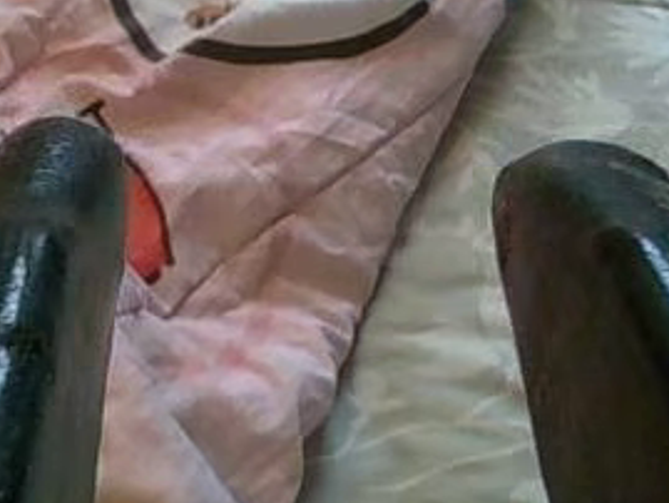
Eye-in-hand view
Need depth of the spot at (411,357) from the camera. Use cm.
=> 46.9
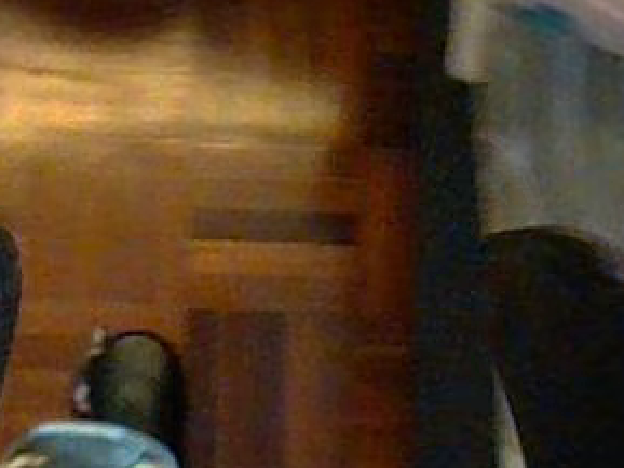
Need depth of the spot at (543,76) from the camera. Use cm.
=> 37.4
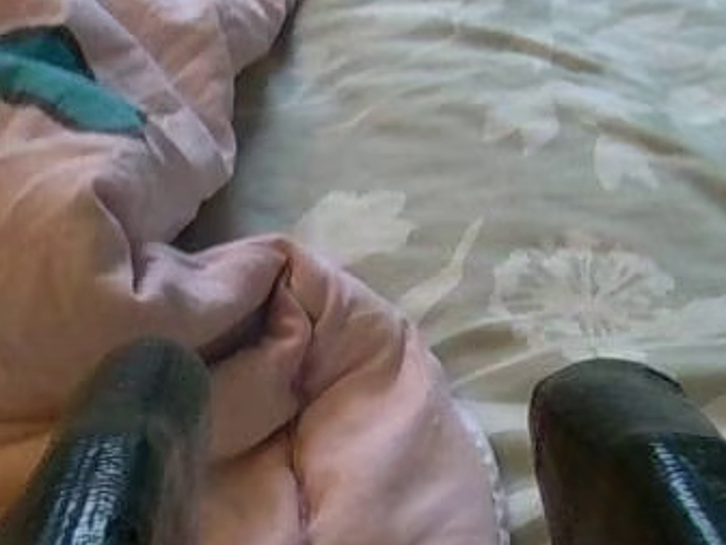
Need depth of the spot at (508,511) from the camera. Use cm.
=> 21.8
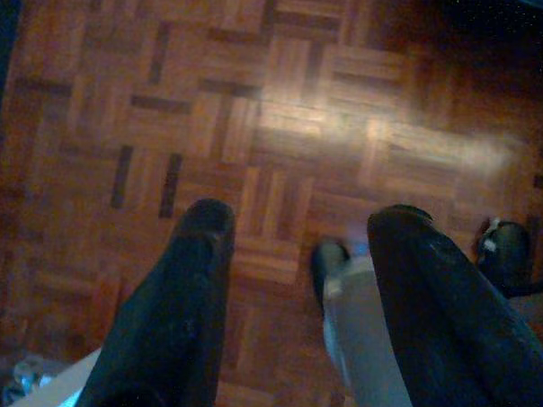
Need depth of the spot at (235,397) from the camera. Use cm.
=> 67.4
